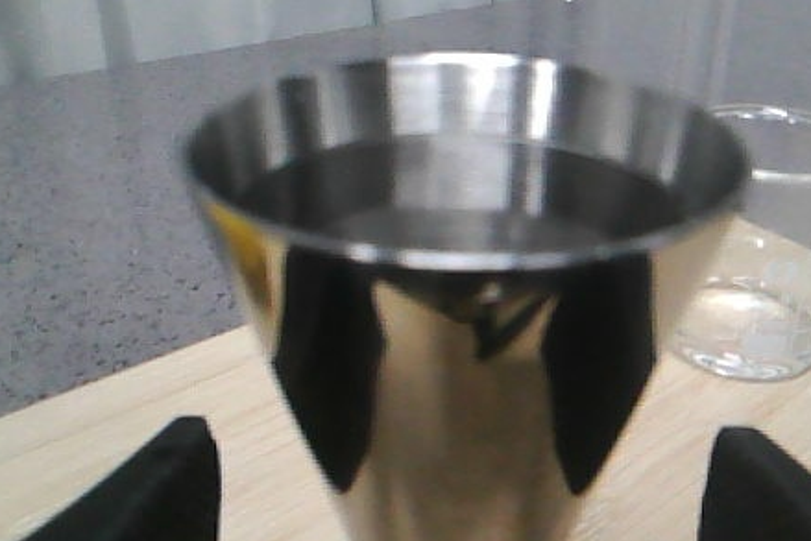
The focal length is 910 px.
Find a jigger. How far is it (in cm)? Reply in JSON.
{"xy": [470, 239], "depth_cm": 9.4}
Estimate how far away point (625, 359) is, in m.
0.07
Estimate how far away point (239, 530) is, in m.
0.19
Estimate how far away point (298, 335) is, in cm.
6.8
